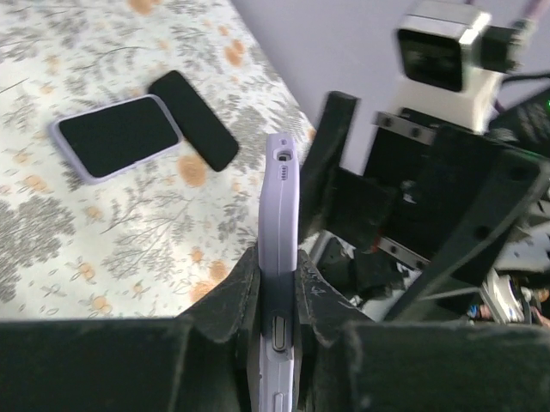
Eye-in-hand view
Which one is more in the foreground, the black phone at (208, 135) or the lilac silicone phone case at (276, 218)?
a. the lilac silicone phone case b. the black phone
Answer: a
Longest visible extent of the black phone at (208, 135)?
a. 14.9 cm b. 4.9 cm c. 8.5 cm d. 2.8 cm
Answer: a
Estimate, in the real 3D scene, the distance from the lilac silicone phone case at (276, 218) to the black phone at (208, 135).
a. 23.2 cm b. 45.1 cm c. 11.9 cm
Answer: b
